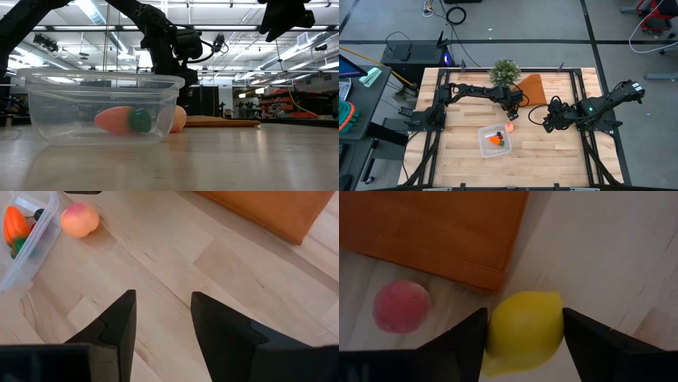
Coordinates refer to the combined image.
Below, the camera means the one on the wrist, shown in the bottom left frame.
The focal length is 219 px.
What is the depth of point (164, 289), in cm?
30.2
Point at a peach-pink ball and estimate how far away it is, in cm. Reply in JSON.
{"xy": [80, 219], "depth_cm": 30.1}
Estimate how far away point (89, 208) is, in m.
0.310
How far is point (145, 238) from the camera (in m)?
0.320
